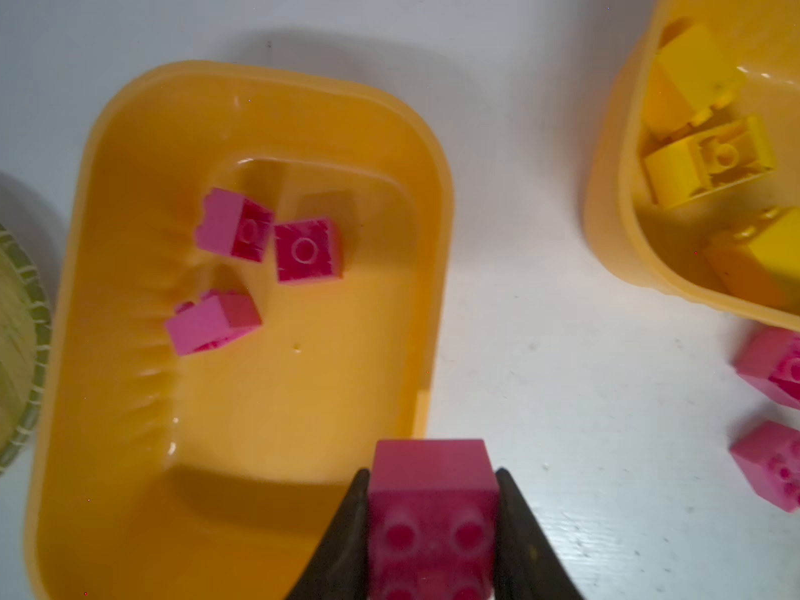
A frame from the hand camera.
(1) Ranked by vertical place in the image, with rank 1 nearest the top edge, which of the yellow block located at <771, 259> or the yellow brick located at <721, 157> has the higher-numbered rank?
Solution: the yellow block
(2) Which of the yellow brick located at <721, 157> or the yellow block located at <771, 259> survives longer if the picture is cropped downward from its top?
Solution: the yellow block
(3) To find the yellow block located at <771, 259> in a copy of this photo rotated 180 degrees, should you look on the right or left?
Solution: left
(4) Suppose the picture is rotated 270 degrees clockwise. Is the yellow brick located at <721, 157> then in the top or bottom half?
Solution: top
